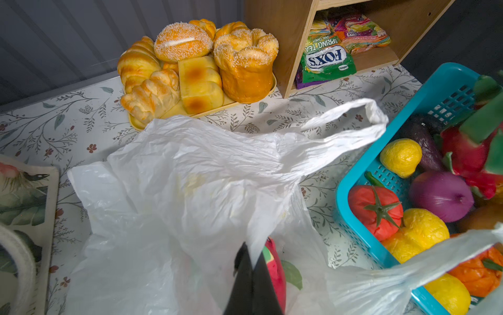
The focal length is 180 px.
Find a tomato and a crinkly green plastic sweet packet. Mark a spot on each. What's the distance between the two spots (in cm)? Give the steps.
Tomato: at (374, 202), depth ≈ 24.3 cm
Crinkly green plastic sweet packet: at (327, 62), depth ≈ 36.0 cm
Gap across the image ≈ 23.9 cm
Depth gap = 36.0 − 24.3 = 11.7 cm
Distance = √(gap across the image² + depth gap²) = √(23.9² + 11.7²) = 26.6 cm
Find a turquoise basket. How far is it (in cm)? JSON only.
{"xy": [442, 99], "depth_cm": 32.8}
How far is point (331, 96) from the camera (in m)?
0.397
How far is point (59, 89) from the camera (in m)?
0.382
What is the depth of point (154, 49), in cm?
34.3
